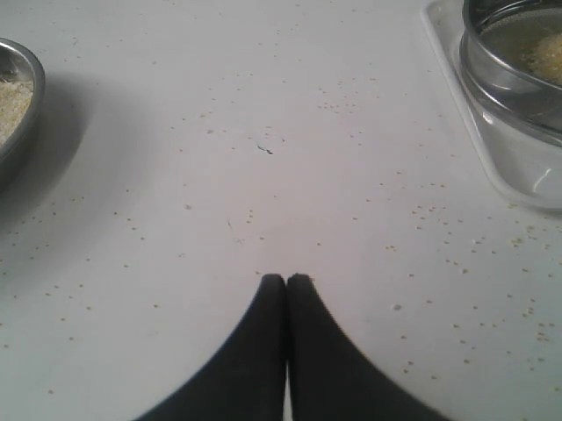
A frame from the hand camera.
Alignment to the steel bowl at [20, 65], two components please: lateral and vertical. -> Shift it 218 mm to the left and 42 mm up.
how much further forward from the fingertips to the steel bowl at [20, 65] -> It's 277 mm.
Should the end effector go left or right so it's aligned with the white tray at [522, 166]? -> I'd say right.
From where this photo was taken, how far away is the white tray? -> Maybe 298 mm.
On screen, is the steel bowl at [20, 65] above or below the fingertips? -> The steel bowl at [20, 65] appears above the fingertips in the shot.
